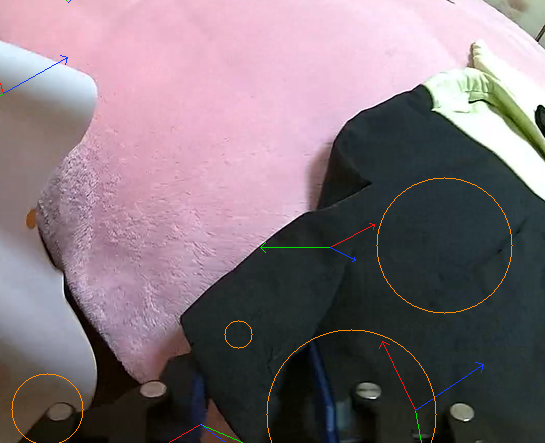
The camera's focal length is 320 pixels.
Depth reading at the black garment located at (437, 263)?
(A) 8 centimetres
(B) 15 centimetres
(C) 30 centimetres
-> B
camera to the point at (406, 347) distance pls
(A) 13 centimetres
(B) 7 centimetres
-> A
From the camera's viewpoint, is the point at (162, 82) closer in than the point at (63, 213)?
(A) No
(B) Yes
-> A
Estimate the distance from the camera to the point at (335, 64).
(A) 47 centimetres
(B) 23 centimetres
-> B
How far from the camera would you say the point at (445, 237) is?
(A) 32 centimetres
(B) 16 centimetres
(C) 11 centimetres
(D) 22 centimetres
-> B
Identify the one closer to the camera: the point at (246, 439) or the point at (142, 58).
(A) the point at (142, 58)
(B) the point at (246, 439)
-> B
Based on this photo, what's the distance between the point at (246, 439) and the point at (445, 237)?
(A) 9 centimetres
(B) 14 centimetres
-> B
